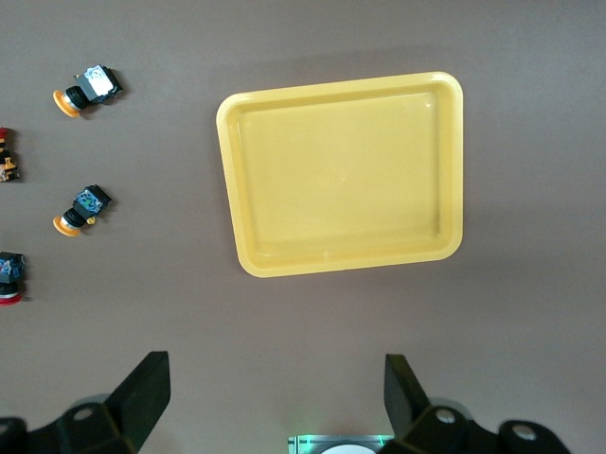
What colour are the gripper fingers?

The gripper fingers are black.

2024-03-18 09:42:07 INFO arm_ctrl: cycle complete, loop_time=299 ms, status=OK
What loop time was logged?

299 ms

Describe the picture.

A robot gripper's view looks down on a grey surface holding an empty yellow tray, with a few small dark toy-like objects to its left.

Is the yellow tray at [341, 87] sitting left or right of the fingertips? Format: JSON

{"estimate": "right"}

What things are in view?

There is a yellow tray, several small toy-like objects on the left, black gripper fingers and part of a device with a greenish glow, all over a grey surface.

